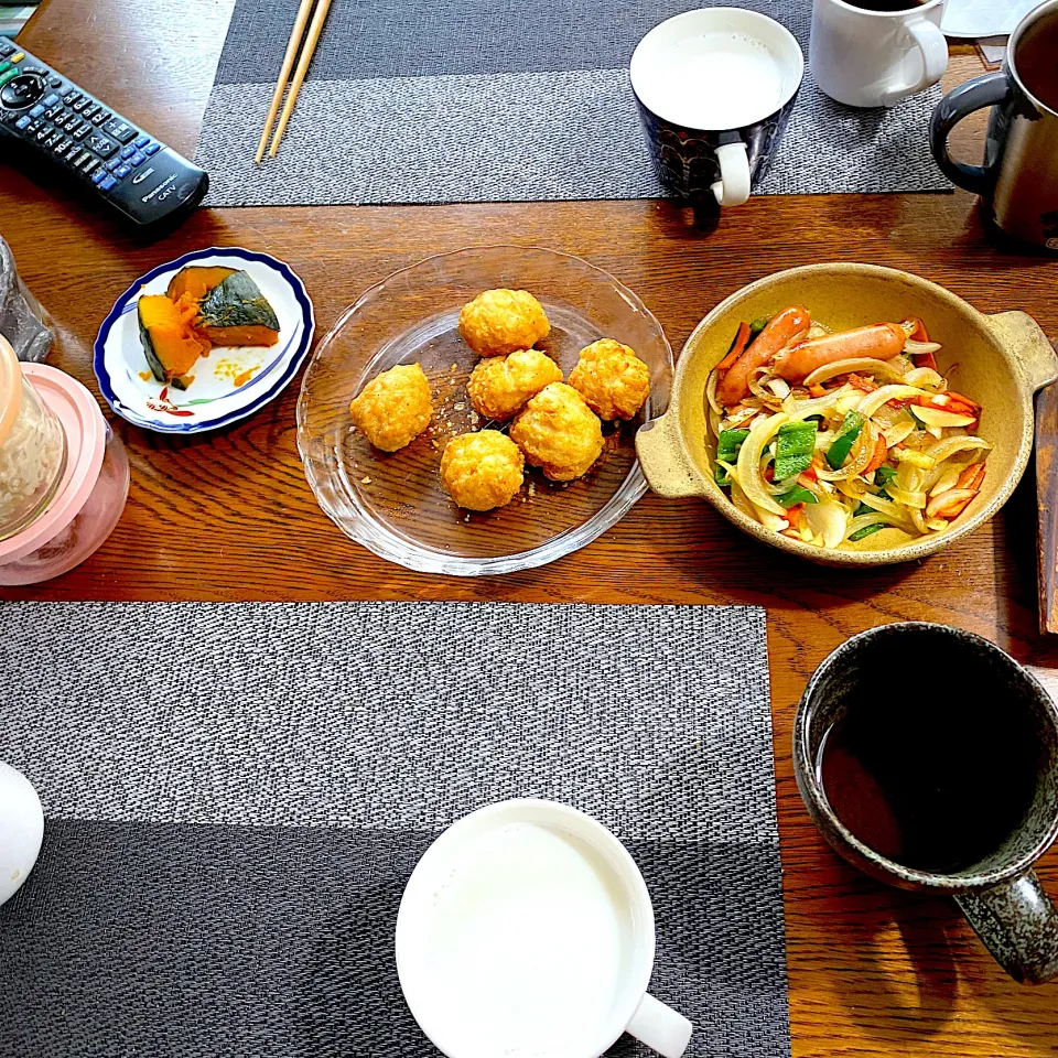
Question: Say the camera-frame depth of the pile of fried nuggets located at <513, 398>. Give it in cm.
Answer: 81.1 centimeters

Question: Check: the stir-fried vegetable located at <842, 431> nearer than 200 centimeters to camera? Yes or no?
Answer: yes

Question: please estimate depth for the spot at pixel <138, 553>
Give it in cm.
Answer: 82.7 centimeters

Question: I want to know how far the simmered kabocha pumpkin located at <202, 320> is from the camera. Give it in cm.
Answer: 85.7 centimeters

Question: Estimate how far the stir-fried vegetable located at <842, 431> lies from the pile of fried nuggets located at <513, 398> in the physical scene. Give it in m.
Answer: 0.170 meters

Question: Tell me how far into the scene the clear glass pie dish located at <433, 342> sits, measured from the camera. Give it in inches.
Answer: 33.9 inches

